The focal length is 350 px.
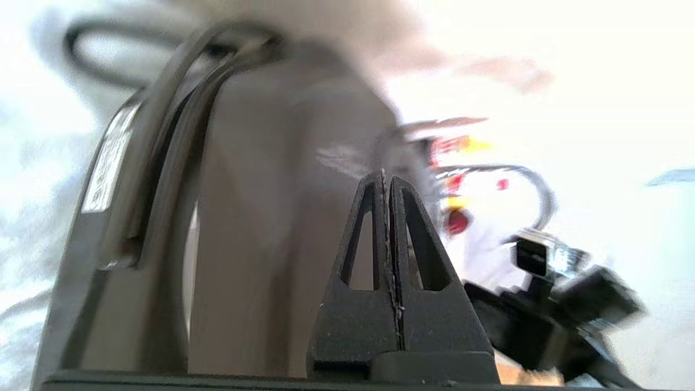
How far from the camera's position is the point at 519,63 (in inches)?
19.08

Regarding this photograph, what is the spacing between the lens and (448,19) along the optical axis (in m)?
0.392

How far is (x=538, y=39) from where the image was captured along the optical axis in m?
0.433

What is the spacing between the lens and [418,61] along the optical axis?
1.450 ft

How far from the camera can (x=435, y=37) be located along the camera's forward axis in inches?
16.02

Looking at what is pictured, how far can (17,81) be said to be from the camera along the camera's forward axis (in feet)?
0.561

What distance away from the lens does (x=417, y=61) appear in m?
0.444

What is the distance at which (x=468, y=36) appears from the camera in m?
0.412

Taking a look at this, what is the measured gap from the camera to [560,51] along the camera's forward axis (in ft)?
1.502
